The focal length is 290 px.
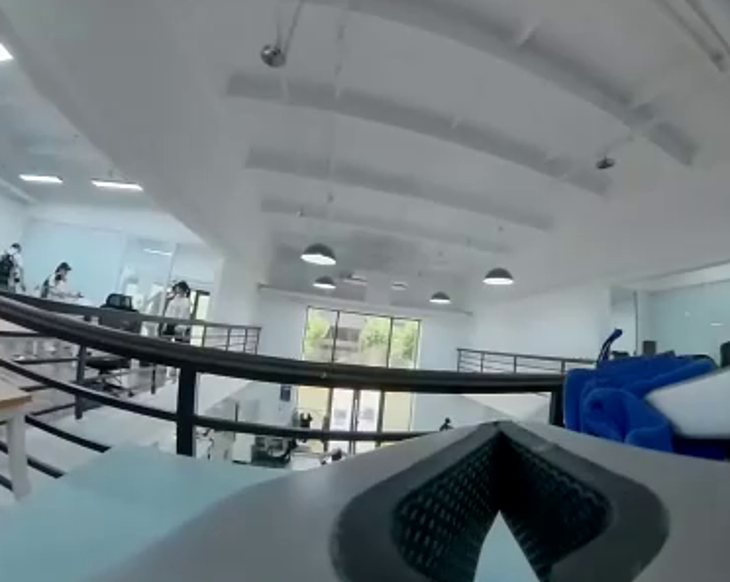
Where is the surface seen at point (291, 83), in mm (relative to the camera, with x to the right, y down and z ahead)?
(-936, -2358, 3027)

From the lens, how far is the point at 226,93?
3.091m

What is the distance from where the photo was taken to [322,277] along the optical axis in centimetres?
718.8

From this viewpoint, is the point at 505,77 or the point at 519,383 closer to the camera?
the point at 519,383

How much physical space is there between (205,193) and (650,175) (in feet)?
20.728

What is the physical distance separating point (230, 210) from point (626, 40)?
559.6 cm

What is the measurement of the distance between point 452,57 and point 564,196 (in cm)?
302.2

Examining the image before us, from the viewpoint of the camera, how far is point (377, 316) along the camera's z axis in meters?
7.112

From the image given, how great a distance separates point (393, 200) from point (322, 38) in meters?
3.010

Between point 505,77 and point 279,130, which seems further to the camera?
point 279,130

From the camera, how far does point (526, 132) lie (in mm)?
3062

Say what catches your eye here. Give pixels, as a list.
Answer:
- cloth (636,396)

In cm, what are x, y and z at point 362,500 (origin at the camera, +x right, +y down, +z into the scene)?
(-0.3, 4.9, 6.2)

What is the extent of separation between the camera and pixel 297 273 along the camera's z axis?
23.559 feet

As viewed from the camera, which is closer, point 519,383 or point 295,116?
point 519,383

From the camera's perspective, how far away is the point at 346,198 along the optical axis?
5235 mm

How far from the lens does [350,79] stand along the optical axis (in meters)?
2.908

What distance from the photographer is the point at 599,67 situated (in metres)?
1.845
